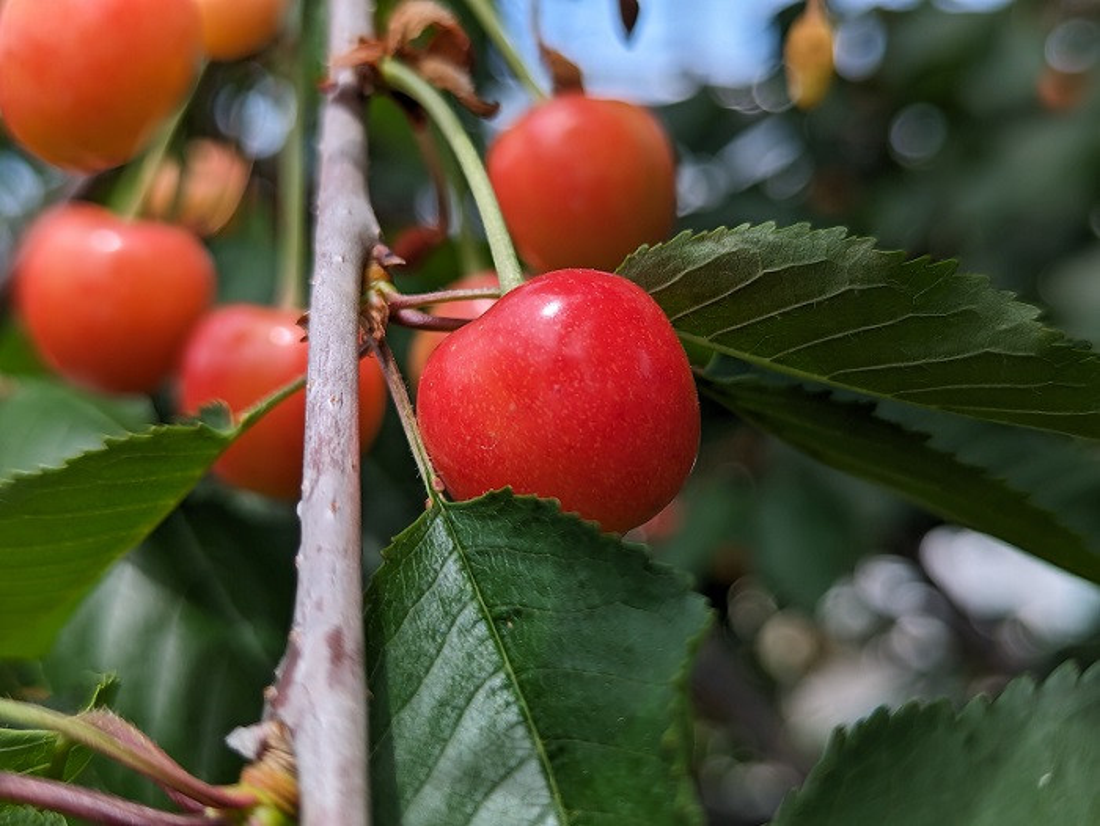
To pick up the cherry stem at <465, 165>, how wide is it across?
Approx. 2mm
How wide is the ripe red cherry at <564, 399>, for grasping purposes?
Approx. 21mm
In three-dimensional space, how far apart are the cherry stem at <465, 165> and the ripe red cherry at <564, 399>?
Approx. 29mm
